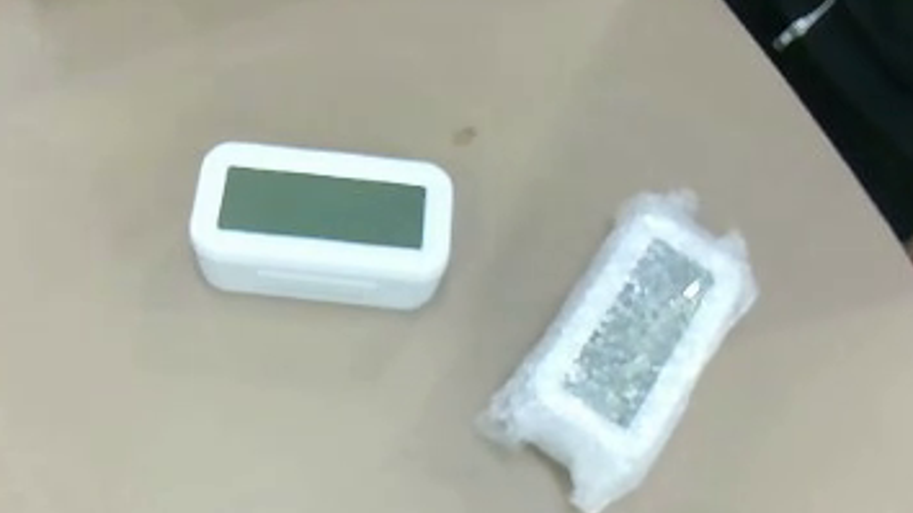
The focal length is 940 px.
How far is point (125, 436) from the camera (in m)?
0.48
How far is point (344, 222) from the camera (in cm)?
48.4
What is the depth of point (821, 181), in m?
0.59
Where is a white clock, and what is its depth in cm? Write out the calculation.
Location: (323, 222)
Opposite edges: (191, 211), (450, 239)
Size in pixels = √((450 - 191)² + (239 - 211)²) = 261 px
Actual size ≈ 13.7 cm
Depth = focal length × actual size / size in pixels = 940 × 13.7 / 261 = 49.3 cm
